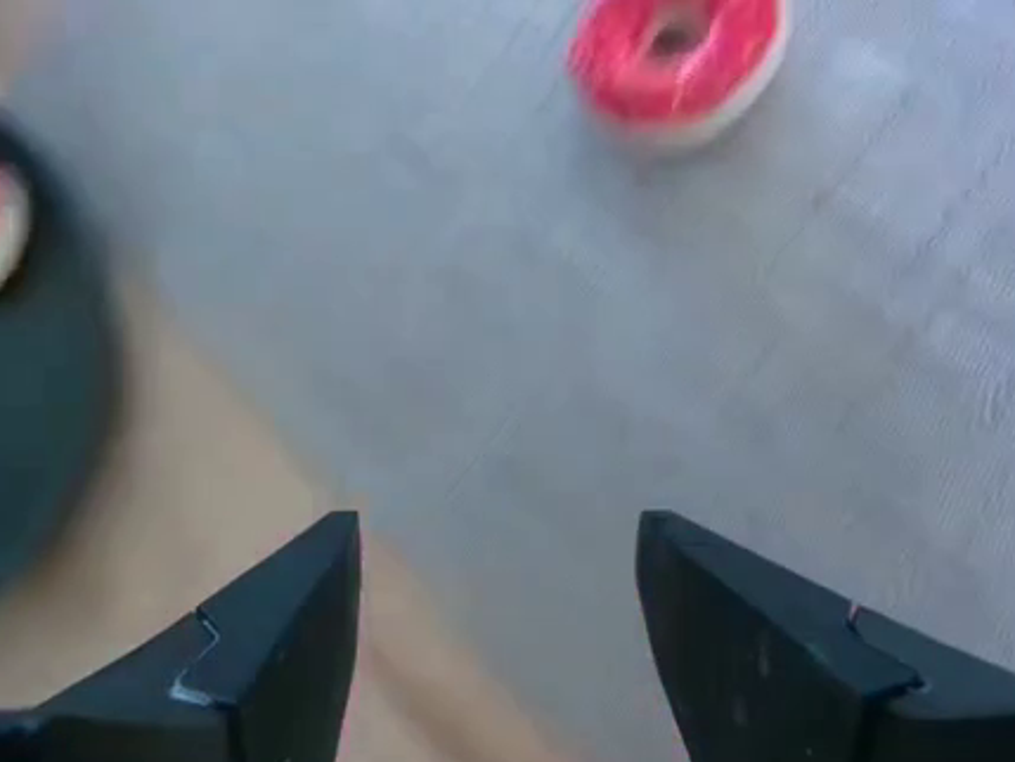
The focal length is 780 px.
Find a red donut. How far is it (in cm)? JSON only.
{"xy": [673, 60], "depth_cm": 18.5}
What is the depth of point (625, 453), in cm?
19.5
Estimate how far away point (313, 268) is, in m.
0.24
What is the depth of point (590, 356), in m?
0.20
